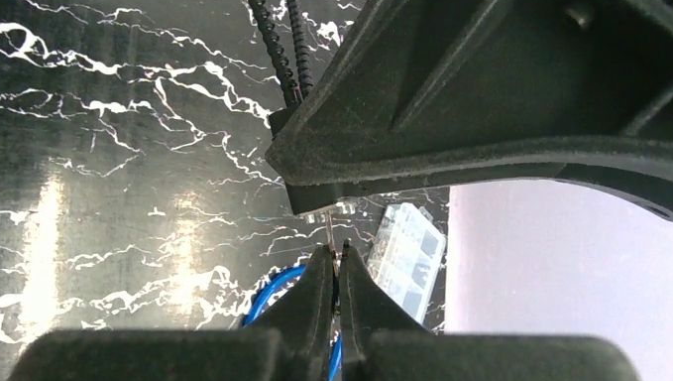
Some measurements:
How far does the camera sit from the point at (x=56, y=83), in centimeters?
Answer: 34.9 cm
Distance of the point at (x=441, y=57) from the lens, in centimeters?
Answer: 10.2 cm
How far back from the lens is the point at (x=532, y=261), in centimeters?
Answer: 73.8 cm
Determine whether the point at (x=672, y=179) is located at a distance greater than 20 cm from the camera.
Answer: Nope
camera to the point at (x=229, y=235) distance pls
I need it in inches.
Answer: 18.5 in
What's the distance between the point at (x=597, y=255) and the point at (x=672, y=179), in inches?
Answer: 26.9 in
